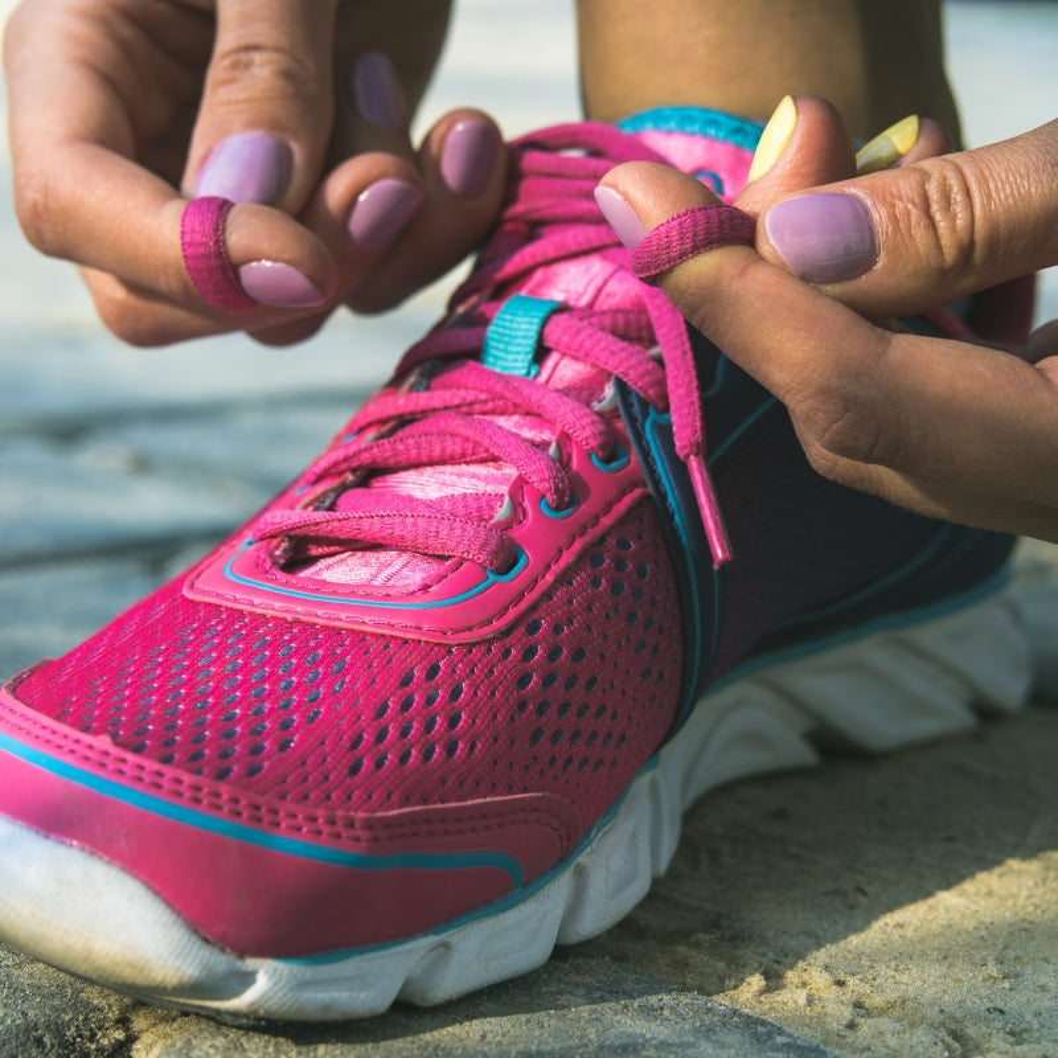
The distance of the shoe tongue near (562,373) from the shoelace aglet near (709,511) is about 0.040 meters.
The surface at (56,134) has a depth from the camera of 0.388 meters.
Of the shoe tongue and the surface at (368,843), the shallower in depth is the surface at (368,843).
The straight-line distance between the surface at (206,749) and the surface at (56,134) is 0.142 meters.
